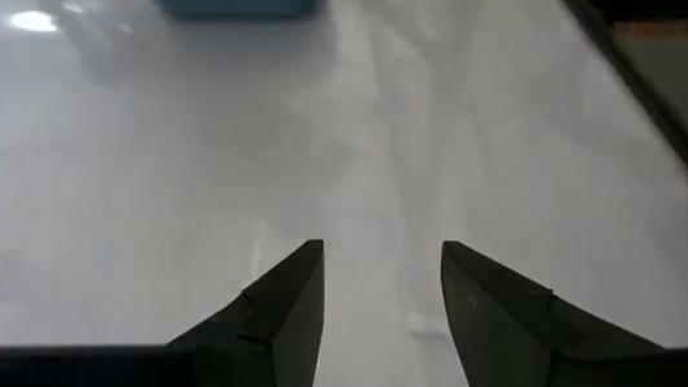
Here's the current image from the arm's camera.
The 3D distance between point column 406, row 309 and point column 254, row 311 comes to 0.14 m.
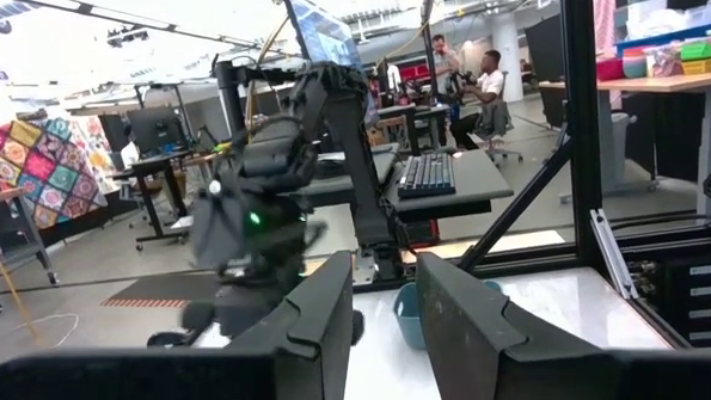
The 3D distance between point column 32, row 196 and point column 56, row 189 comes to 0.28 m.
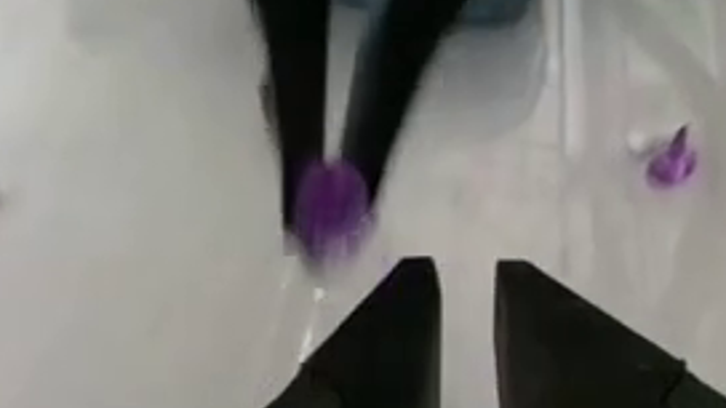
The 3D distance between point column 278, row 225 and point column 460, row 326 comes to 0.08 m.
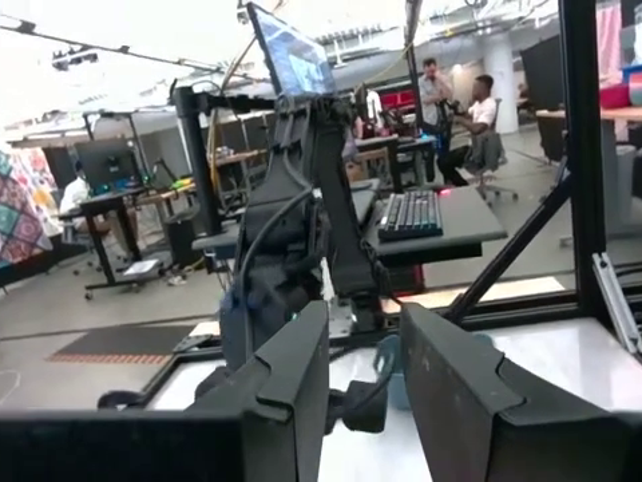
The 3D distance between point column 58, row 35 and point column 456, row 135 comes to 3.81 m.
